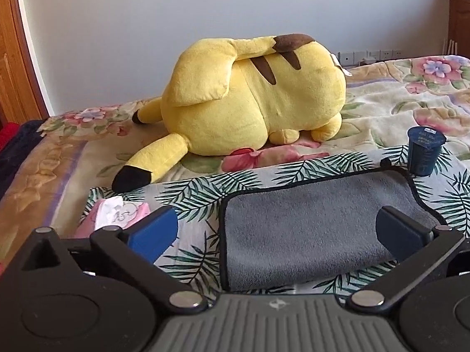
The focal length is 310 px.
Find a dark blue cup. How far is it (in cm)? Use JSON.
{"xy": [426, 141], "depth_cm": 46.1}
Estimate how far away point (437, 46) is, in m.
1.692
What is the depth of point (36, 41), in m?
1.289
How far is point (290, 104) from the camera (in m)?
0.606
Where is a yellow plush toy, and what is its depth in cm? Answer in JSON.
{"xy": [233, 94], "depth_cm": 57.1}
